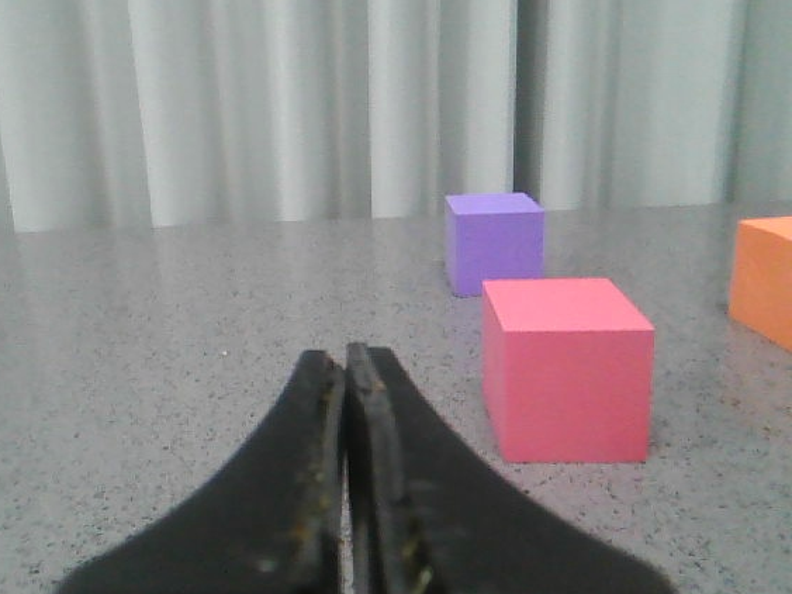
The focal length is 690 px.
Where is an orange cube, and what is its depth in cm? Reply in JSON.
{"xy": [764, 280], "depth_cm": 40.0}
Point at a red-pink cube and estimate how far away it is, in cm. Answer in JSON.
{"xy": [569, 368], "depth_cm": 28.3}
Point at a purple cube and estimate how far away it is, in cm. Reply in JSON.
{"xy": [495, 242], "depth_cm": 47.7}
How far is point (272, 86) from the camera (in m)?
0.690
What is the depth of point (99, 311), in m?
0.492
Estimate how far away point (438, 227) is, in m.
0.674
